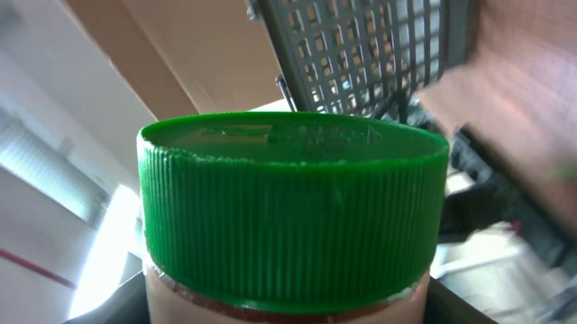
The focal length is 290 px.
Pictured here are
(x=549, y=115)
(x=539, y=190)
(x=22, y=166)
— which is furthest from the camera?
(x=22, y=166)

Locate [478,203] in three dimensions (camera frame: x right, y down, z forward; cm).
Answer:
(27.1, 6.1, 40.9)

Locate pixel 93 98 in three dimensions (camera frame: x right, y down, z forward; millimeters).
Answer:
(-1613, -523, 2429)

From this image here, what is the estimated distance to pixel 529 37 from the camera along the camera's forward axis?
0.317 m

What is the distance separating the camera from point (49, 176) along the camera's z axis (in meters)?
2.299

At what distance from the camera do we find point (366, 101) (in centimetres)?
44.8

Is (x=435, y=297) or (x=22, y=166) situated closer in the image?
(x=435, y=297)

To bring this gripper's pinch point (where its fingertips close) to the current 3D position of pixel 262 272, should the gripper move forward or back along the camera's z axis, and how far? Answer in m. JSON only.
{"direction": "back", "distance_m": 0.039}

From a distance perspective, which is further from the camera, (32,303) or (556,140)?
(32,303)

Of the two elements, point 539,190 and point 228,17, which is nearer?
point 539,190

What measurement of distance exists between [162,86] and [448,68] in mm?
790

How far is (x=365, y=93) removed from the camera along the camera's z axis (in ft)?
1.442

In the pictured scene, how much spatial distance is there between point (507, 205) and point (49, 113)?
3.095 meters

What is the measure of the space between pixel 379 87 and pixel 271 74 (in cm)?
57.2

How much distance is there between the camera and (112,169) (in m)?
2.846

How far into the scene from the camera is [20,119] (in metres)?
2.294

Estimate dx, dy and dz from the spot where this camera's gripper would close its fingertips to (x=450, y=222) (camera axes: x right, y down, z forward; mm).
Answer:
(222, 49, 297)

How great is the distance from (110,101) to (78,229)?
1.092m

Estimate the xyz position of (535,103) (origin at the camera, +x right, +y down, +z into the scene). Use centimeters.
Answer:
(29.2, -6.7, 33.8)

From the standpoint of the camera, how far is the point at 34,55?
2.170 m

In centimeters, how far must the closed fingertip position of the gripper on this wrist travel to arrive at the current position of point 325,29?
34.8

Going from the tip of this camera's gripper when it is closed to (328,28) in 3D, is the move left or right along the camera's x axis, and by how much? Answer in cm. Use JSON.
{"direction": "right", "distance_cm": 5.5}

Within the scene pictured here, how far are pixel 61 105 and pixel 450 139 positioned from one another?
2.896 meters

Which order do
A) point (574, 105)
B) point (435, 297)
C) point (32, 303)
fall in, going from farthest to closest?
point (32, 303), point (574, 105), point (435, 297)

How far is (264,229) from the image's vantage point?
0.176 feet

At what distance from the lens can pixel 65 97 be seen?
238.7 centimetres

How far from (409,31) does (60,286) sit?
8.698 feet
